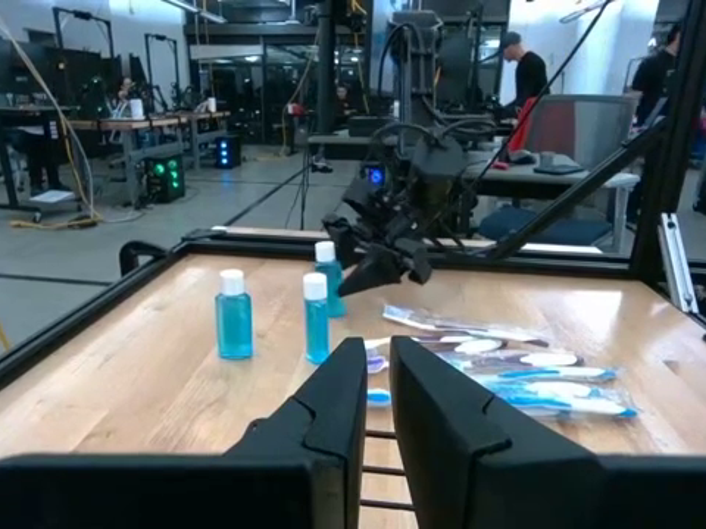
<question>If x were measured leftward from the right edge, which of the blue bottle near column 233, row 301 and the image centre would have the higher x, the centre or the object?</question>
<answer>The object</answer>
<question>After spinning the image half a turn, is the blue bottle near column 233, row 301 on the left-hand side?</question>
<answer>No</answer>
